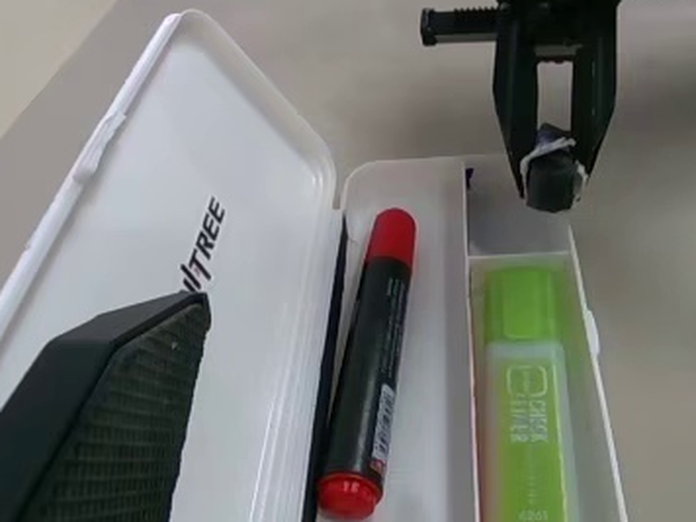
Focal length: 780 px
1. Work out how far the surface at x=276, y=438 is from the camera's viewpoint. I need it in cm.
It's 22.1 centimeters away.
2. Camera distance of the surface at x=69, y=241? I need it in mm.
Roughly 187 millimeters from the viewpoint.
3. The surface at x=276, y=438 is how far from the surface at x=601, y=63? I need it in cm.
16.0 centimeters or so.
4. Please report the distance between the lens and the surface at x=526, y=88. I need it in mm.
259 millimeters, roughly.
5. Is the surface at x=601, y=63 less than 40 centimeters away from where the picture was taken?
yes
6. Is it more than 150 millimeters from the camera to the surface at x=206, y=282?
yes
